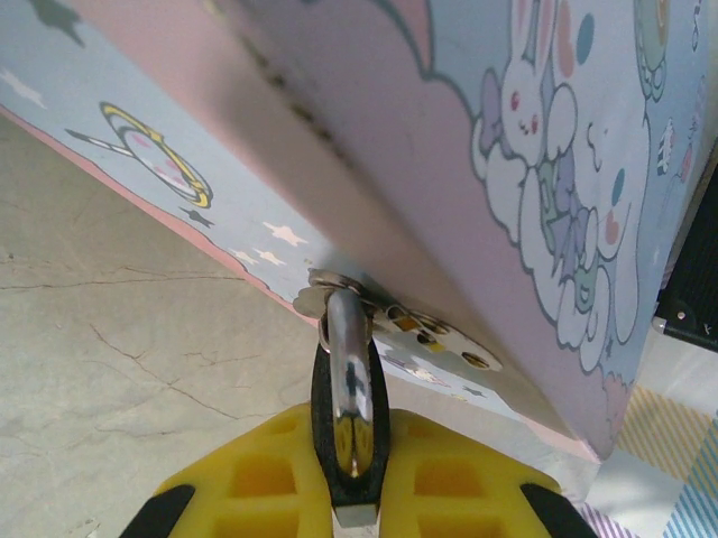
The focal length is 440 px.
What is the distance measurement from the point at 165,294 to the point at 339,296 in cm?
7.2

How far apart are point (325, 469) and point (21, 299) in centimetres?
8.4

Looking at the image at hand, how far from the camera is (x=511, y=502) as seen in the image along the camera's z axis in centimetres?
5.9

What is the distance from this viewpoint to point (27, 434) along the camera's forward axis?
0.363 ft

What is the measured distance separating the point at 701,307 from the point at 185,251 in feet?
1.633

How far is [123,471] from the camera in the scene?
0.429 ft

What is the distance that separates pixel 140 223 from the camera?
4.48 inches

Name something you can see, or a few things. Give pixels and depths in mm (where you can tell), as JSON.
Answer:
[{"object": "desk", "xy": [112, 336], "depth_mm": 117}, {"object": "pale blue tin", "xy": [539, 135]}, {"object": "padlock", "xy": [350, 392], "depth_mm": 67}, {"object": "hasp", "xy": [432, 334]}]

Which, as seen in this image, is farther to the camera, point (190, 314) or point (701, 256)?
point (701, 256)

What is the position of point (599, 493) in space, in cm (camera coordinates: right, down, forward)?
(33.3, 30.2, 58.8)

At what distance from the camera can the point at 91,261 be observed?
0.109 metres

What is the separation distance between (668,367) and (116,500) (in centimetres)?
66.1

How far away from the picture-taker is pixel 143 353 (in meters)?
0.124

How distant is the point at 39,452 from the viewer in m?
0.114

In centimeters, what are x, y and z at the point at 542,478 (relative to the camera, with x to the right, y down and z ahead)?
(2.8, 3.0, 6.4)

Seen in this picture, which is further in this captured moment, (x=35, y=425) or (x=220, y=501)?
(x=35, y=425)

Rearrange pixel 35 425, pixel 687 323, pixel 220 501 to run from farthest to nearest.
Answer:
1. pixel 687 323
2. pixel 35 425
3. pixel 220 501

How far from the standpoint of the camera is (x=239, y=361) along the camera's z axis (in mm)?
147
